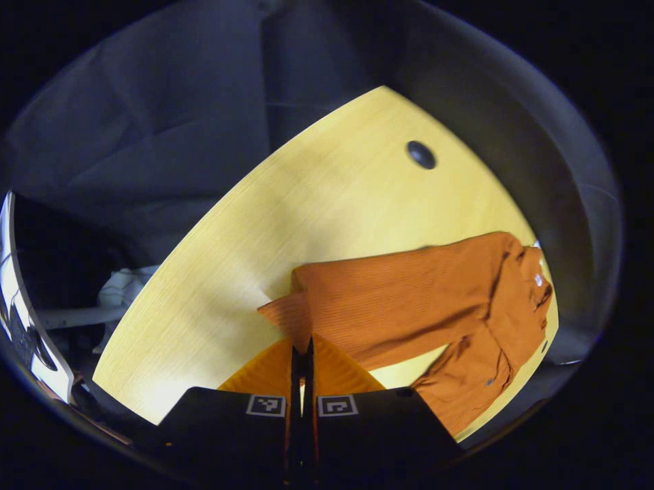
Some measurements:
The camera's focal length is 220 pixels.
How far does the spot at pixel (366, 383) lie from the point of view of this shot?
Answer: 8.2 cm
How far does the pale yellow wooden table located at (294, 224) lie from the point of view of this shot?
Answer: 19.5 cm
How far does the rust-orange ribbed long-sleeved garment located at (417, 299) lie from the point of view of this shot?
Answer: 21.2 cm
